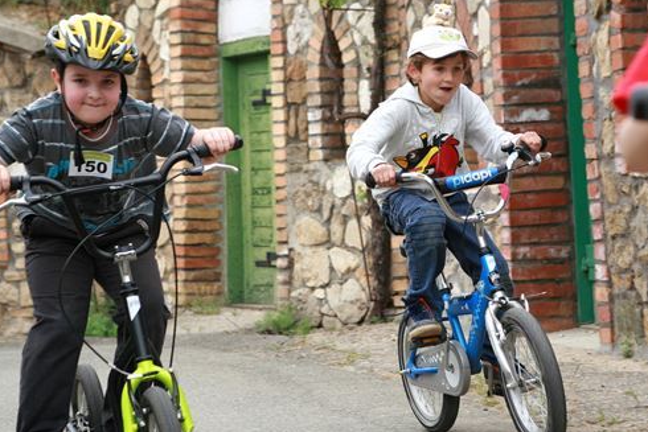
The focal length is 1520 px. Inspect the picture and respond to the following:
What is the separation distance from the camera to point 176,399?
5.42m

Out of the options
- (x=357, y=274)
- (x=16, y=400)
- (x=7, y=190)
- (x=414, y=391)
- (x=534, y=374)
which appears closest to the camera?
(x=7, y=190)

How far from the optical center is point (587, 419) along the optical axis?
23.5 feet

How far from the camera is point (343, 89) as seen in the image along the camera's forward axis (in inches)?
529

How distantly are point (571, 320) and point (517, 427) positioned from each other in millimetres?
4516

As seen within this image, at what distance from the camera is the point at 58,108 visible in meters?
5.72

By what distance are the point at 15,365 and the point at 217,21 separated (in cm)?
526

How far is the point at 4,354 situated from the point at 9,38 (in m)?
4.40

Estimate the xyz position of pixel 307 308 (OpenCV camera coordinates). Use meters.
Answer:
(-0.15, 0.82, 13.50)

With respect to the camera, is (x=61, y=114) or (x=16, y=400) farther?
(x=16, y=400)

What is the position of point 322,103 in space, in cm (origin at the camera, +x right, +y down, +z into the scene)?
(-2, -100, 1352)

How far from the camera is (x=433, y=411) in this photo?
283 inches

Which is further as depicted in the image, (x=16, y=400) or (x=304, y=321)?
(x=304, y=321)

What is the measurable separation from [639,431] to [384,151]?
5.65ft

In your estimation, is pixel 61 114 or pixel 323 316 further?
pixel 323 316

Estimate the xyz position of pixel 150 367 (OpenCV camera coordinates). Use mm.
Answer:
(-616, 539, 5398)

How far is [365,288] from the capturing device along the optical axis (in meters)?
12.9

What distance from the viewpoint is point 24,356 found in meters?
5.74

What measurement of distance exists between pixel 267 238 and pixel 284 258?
1426 mm

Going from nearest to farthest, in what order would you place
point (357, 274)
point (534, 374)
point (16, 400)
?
1. point (534, 374)
2. point (16, 400)
3. point (357, 274)

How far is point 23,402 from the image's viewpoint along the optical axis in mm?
5665

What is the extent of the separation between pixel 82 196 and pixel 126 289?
16.7 inches

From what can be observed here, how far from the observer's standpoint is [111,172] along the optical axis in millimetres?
5799
